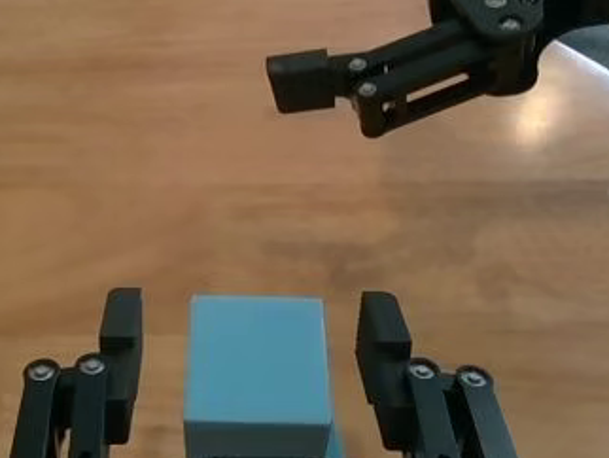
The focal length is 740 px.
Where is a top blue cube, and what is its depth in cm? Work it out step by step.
Location: (256, 377)
Edge pixels: (186, 377), (330, 377)
Size in pixels = 330 - 186 = 144 px
Real size ≈ 2.9 cm
Depth = focal length · real size / size in pixels = 740 · 2.9 / 144 = 14.9 cm
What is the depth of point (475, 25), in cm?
20.4
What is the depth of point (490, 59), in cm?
20.5
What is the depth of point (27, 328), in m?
0.270
